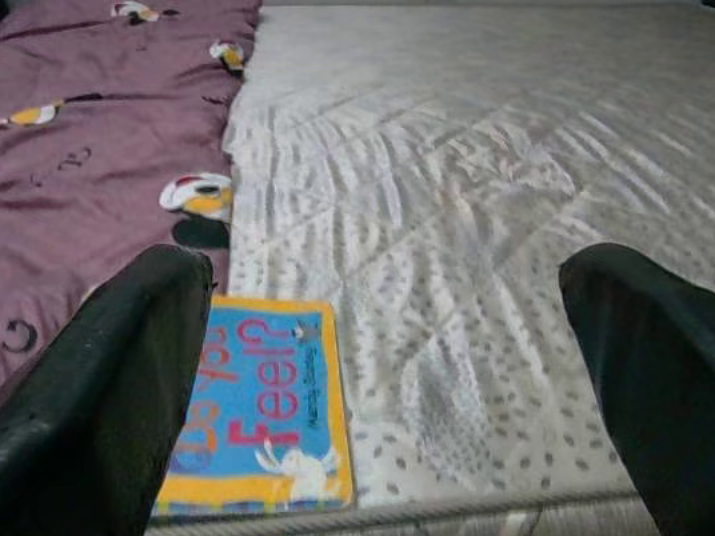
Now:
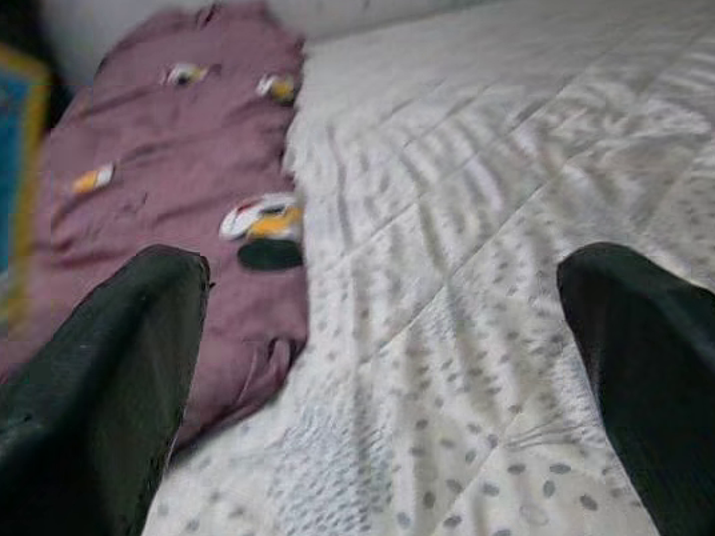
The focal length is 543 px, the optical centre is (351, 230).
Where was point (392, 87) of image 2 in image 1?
[336, 79]
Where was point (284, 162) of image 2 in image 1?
[225, 137]
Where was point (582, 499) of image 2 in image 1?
[397, 460]
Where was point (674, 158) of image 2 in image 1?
[540, 210]
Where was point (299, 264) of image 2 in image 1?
[225, 245]
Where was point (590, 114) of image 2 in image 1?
[493, 152]
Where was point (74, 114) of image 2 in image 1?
[12, 29]
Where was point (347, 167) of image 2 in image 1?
[280, 155]
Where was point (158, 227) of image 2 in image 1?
[101, 185]
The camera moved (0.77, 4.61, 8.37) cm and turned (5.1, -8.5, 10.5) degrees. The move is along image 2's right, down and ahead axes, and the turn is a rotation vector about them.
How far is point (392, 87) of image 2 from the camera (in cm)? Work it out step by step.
Match in image 1: (336, 79)
Lens distortion: small
With the camera's turn undone = (336, 79) rotated by (-5.1, 8.5, -10.5) degrees = (393, 127)
Disparity in y = 127 − 87 = 40 px
Pixels from centre = 127 − 230 = -103 px
Depth = (focal length × move down − pixels from centre × move ahead) / disparity = (543 × 4.61 − (-103) × 8.37) / 40 = (2503.23 − (-862.11)) / 40 = 3365.34 / 40 = 84.1 cm
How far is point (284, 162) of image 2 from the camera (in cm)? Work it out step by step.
Match in image 1: (225, 137)
Lens distortion: small
With the camera's turn undone = (225, 137) rotated by (-5.1, 8.5, -10.5) degrees = (298, 204)
Disparity in y = 204 − 162 = 42 px
Pixels from centre = 204 − 230 = -26 px
Depth = (focal length × move down − pixels from centre × move ahead) / disparity = (543 × 4.61 − (-26) × 8.37) / 42 = (2503.23 − (-217.62)) / 42 = 2720.85 / 42 = 64.8 cm
